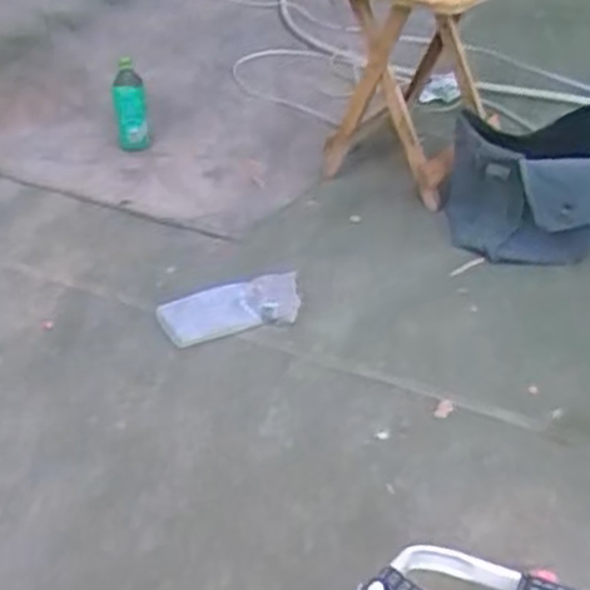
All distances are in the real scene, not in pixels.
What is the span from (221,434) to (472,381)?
41.1 centimetres

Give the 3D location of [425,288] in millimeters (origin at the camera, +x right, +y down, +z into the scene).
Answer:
(239, -11, 1658)

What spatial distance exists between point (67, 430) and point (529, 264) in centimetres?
89.0

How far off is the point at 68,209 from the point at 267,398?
0.761 metres

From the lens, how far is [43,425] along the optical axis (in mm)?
1470

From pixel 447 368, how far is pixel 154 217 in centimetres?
76.6

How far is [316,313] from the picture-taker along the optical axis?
5.310ft

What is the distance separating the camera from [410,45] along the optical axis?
2.092m

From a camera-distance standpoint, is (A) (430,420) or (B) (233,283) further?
(B) (233,283)

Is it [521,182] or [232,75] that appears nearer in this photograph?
[521,182]

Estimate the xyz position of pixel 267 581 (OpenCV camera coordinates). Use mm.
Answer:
(-37, 387, 1211)

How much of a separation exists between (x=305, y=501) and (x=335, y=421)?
0.174 metres

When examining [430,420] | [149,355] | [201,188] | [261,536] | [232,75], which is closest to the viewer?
[261,536]

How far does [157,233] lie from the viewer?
1.873 m

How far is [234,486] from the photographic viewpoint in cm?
131.6

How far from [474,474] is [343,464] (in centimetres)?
19.1

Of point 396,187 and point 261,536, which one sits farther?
point 396,187

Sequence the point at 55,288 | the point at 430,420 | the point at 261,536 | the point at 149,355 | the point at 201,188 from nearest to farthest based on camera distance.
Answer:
the point at 261,536 → the point at 430,420 → the point at 149,355 → the point at 55,288 → the point at 201,188

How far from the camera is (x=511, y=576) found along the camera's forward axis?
1.069 metres

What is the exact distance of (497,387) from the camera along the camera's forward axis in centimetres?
143.3

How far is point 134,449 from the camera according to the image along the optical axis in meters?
1.392

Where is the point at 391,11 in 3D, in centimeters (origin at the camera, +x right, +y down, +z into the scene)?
(17.4, -50.9, 164.4)

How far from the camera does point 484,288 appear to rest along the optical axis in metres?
1.652
